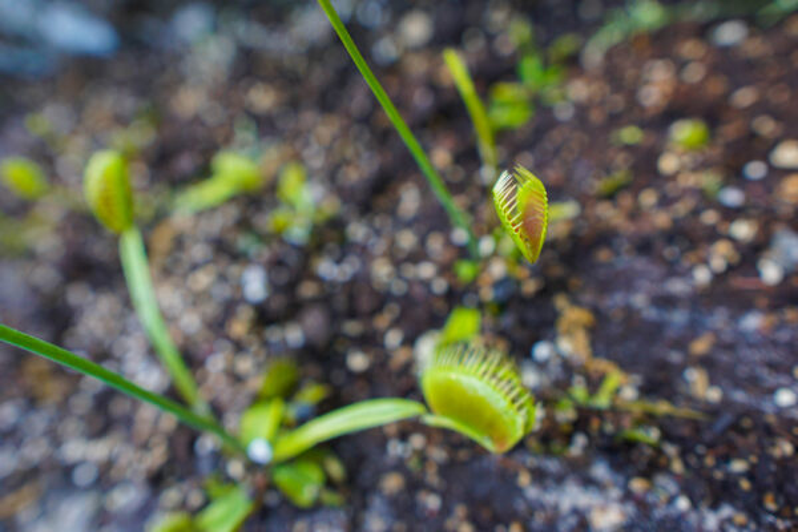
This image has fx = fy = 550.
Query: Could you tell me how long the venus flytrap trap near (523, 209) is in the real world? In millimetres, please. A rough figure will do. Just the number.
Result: 18
